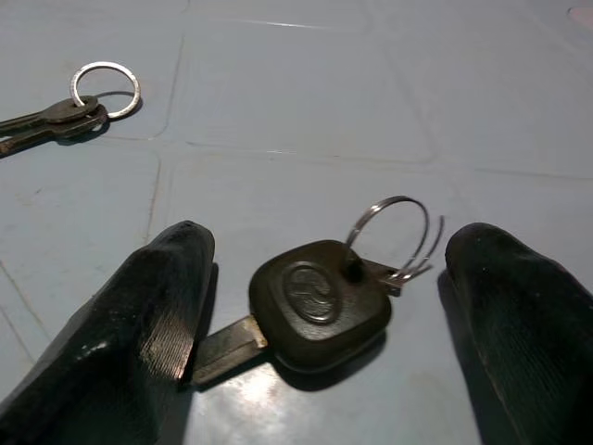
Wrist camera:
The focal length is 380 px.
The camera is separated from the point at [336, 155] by 15 centimeters.
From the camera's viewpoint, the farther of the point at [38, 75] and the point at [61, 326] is the point at [38, 75].
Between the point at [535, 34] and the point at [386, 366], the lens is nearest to the point at [386, 366].
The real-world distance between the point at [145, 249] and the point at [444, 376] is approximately 8 centimeters.
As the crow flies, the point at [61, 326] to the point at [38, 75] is 13 centimeters.
